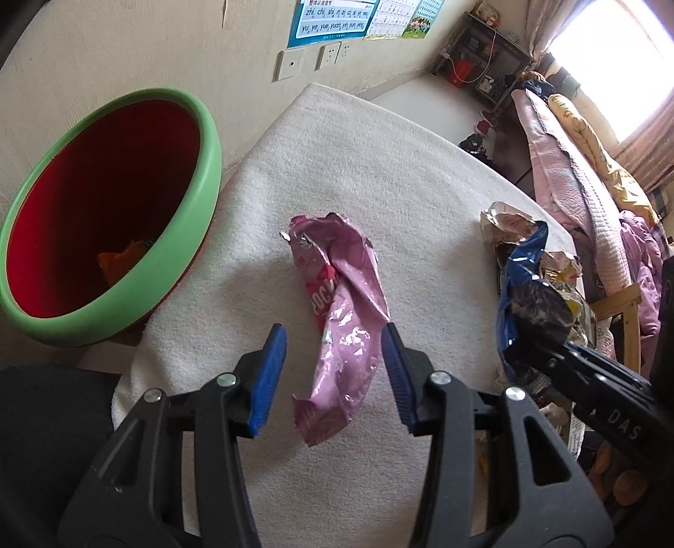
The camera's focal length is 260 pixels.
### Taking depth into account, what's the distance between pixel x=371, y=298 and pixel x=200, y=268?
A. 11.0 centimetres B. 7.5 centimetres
A

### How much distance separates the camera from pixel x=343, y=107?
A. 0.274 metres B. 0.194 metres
A

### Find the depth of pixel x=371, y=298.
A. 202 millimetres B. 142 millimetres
B

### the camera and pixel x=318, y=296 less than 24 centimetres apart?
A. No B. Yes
B

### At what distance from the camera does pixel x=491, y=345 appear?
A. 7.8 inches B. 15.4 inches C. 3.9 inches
A

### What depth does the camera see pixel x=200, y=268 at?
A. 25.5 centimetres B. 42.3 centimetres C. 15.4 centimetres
C

